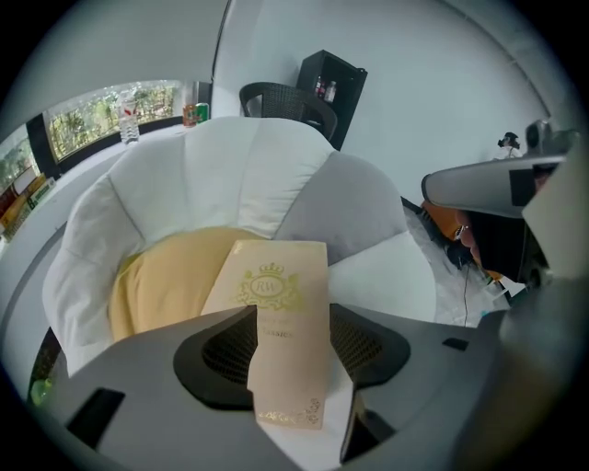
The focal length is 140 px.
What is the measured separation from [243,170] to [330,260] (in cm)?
31.3

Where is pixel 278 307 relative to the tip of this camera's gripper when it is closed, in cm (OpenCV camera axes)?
(-2.7, 2.9, 4.0)

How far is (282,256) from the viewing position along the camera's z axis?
0.657 feet

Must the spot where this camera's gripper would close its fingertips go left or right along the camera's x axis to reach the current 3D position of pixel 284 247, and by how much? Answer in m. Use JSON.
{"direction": "left", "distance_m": 0.023}

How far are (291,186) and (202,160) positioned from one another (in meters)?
0.257

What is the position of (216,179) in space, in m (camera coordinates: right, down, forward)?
(-0.204, -0.150, 0.323)

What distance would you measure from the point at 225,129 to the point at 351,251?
0.470m

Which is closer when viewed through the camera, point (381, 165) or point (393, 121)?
point (393, 121)

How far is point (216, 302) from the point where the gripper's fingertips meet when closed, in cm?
12.5

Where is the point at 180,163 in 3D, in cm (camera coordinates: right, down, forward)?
(-31.1, -20.2, 29.1)

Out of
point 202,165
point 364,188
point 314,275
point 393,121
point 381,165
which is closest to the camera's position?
point 314,275

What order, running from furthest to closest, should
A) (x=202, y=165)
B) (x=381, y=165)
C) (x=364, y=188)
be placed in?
1. (x=381, y=165)
2. (x=202, y=165)
3. (x=364, y=188)

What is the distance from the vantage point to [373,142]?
1.242 meters

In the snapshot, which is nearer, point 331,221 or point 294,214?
point 331,221

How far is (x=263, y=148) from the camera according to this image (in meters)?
0.335

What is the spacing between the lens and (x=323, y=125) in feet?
2.273

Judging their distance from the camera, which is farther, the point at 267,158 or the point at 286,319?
the point at 267,158

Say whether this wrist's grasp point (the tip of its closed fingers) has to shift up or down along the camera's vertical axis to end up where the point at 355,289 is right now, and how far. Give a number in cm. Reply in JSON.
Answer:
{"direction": "down", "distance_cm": 3.1}

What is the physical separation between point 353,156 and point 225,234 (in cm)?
36.7

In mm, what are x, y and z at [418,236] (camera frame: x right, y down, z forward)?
(1258, 2, 1137)

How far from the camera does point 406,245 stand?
0.223 meters

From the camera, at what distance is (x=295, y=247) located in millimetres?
209

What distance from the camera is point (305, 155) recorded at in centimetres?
32.6

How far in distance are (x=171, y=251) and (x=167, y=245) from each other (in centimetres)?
2.9

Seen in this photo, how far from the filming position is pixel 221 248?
0.256 metres

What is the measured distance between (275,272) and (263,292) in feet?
0.103

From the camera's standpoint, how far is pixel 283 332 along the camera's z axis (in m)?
0.130
